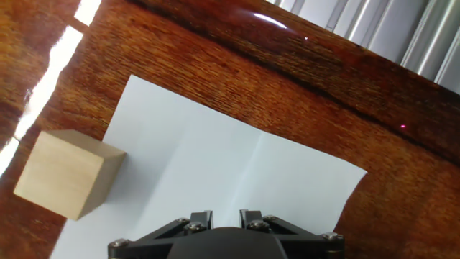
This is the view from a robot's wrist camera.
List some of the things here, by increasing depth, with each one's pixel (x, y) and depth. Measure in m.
1. wooden cube: [70, 174], 0.276 m
2. white paper sheet: [185, 157], 0.336 m
3. silver corrugated metal panel: [427, 50], 0.338 m
4. silver corrugated metal panel: [391, 39], 0.338 m

